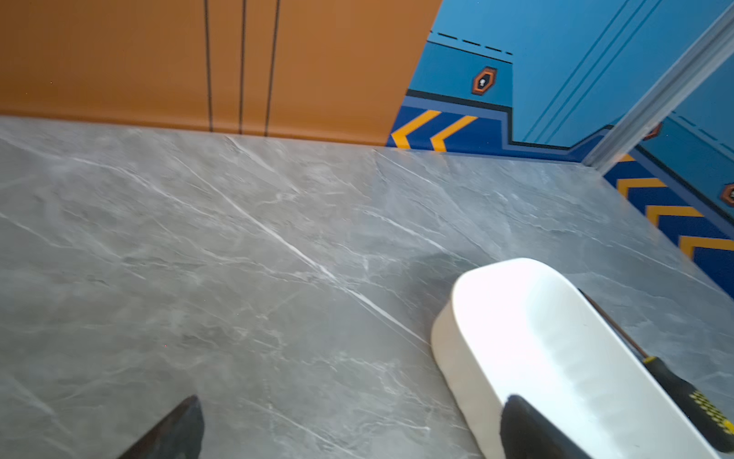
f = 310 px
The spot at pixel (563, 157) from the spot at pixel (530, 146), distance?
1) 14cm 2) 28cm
1)
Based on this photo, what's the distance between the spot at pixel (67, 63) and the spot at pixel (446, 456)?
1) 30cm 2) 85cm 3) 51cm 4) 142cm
3)
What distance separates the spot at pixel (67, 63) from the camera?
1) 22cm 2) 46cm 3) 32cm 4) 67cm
3)
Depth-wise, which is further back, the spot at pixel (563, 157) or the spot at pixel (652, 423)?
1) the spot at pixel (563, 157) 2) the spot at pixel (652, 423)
1)
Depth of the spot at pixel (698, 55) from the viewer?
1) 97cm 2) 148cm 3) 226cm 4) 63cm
4)
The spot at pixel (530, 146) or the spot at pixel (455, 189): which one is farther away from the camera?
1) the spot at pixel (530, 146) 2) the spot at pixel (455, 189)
1)
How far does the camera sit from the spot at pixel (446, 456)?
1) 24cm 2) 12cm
1)
